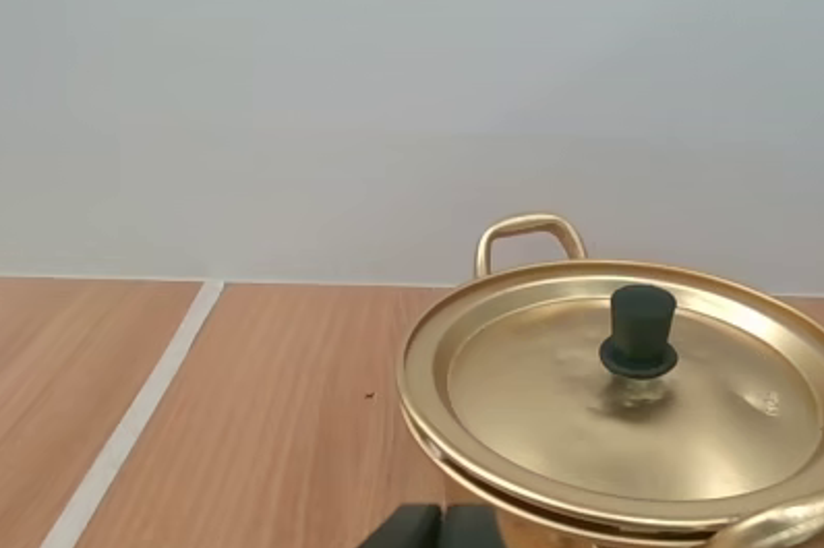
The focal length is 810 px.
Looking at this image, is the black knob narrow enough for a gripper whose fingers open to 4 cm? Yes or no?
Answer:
Yes
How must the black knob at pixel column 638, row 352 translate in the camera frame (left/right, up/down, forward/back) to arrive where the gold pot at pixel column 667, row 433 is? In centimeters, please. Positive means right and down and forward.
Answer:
[0.6, 2.5, -2.1]
